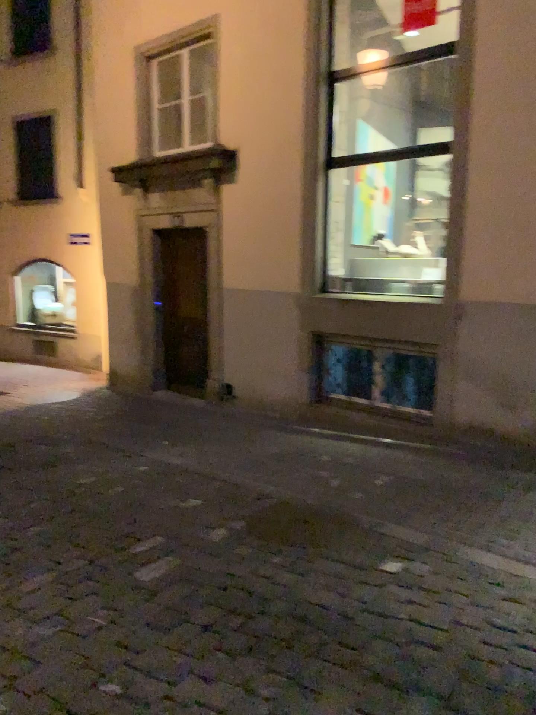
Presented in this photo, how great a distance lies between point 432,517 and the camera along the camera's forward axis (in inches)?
148

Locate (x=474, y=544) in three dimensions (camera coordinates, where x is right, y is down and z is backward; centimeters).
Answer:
(117, 110, -335)

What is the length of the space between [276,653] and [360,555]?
103 centimetres

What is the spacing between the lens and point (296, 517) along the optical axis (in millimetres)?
3832

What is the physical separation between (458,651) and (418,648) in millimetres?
150

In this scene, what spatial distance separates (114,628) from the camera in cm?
253

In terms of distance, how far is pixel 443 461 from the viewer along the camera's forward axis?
486cm

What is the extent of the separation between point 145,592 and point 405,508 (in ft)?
6.04

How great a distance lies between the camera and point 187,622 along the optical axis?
101 inches

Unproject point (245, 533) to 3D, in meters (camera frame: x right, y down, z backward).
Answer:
(-0.13, 1.11, -3.57)

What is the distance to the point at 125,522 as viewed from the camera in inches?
148

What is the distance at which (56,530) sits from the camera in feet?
12.0

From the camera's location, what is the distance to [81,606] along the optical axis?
8.91ft

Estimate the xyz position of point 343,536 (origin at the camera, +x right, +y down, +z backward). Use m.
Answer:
(0.45, 1.10, -3.50)

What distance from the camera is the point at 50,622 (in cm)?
258
